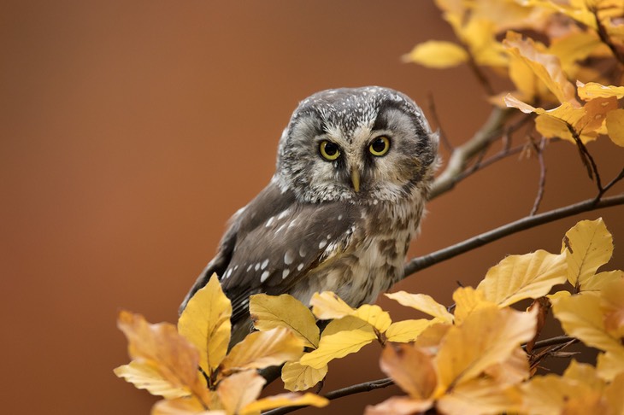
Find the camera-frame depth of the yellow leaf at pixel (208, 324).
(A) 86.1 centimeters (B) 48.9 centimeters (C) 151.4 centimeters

B

